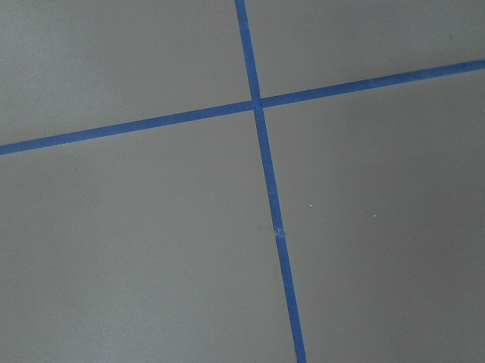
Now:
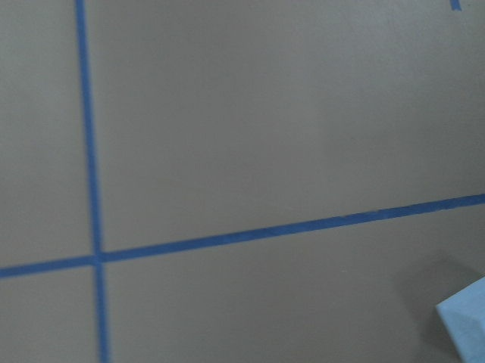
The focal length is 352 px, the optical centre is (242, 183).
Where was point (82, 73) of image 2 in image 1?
out of view
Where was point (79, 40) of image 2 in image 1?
out of view
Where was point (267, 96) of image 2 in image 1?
out of view
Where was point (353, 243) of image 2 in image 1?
out of view
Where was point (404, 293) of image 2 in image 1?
out of view
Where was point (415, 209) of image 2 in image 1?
out of view
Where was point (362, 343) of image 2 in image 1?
out of view
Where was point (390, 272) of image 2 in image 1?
out of view
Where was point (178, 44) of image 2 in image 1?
out of view
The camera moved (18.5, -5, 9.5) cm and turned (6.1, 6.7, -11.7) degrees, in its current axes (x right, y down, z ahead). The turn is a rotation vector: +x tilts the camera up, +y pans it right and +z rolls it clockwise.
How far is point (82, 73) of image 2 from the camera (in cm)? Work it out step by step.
Match in image 1: out of view, so can't triangulate
Depth ≈ 29.3 cm
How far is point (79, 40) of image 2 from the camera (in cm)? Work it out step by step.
Match in image 1: out of view, so can't triangulate
Depth ≈ 29.6 cm
